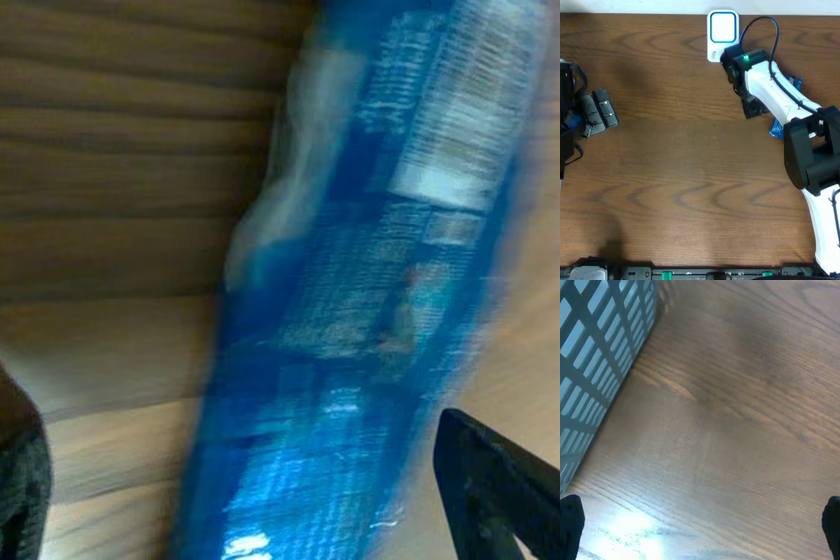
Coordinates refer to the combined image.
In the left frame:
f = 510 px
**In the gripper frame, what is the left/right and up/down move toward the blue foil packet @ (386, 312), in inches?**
right 1.3, then up 0.8

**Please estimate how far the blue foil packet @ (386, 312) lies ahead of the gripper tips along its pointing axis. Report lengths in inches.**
0.9

